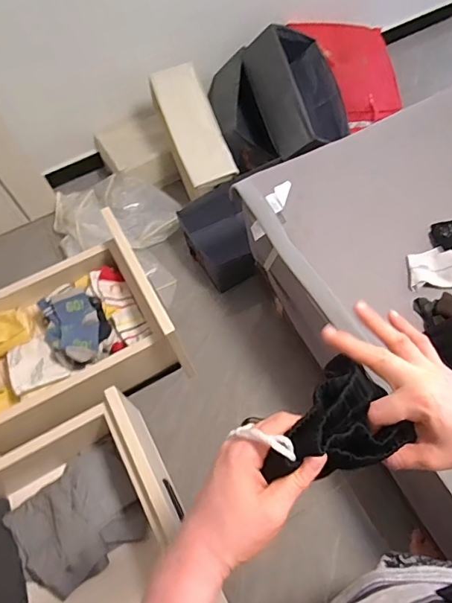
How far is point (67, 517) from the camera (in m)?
0.77
